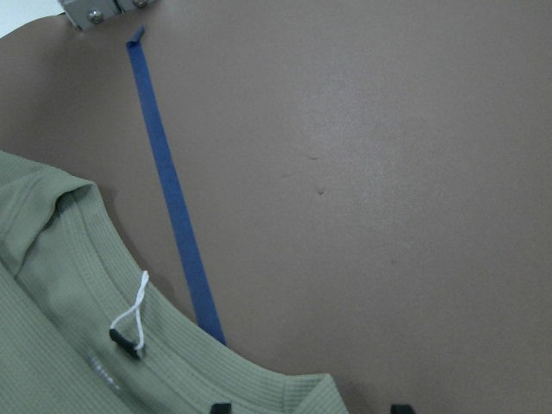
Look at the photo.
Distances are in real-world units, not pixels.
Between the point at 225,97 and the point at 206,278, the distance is 11.4 cm.
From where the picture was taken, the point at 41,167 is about 23.9 cm away.
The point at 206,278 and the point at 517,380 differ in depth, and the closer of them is the point at 517,380.
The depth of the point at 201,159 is 23.0 cm.
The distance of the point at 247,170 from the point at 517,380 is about 15.7 cm.
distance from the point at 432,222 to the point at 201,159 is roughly 12.9 cm
